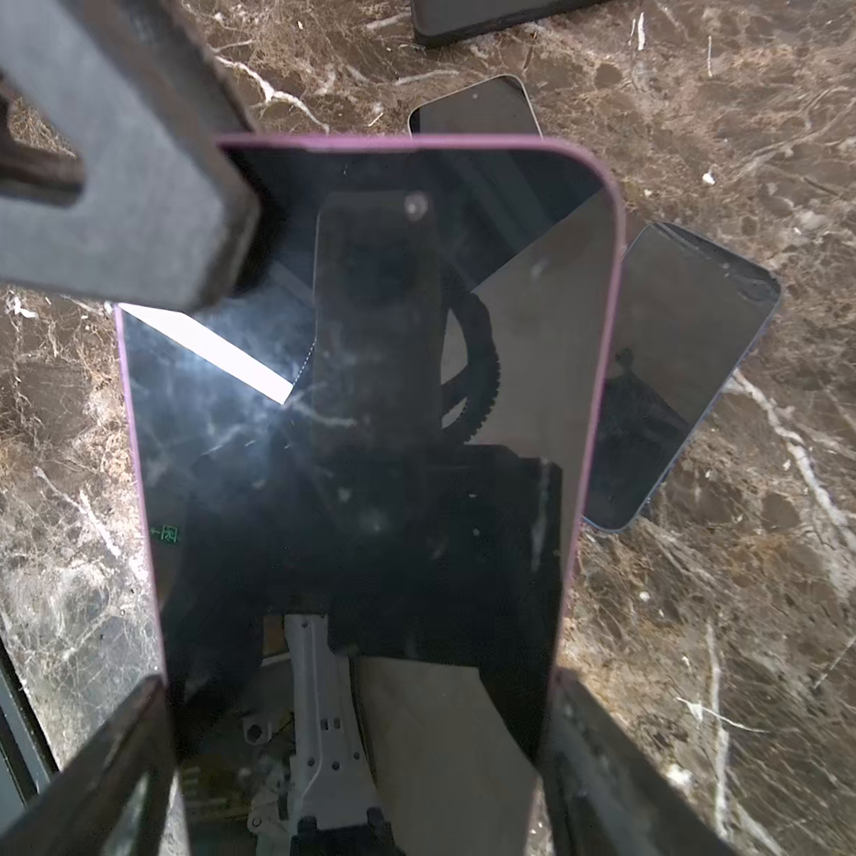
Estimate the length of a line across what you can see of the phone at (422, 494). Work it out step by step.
True span ≈ 7.1 cm
Opposite edges: (143, 491), (580, 497)
Apparent span = √((580 - 143)² + (497 - 491)²) = 437 px
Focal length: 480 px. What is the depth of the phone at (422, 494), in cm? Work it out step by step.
Distance from the camera = focal length · true span / apparent span = 480 · 7.1 / 437 = 7.8 cm
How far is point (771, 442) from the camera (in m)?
0.225
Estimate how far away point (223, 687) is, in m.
0.087
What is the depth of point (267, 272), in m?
0.068
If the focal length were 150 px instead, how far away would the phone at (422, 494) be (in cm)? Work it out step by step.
Distance from the camera = focal length · true span / apparent span = 150 · 7.1 / 437 = 2.4 cm
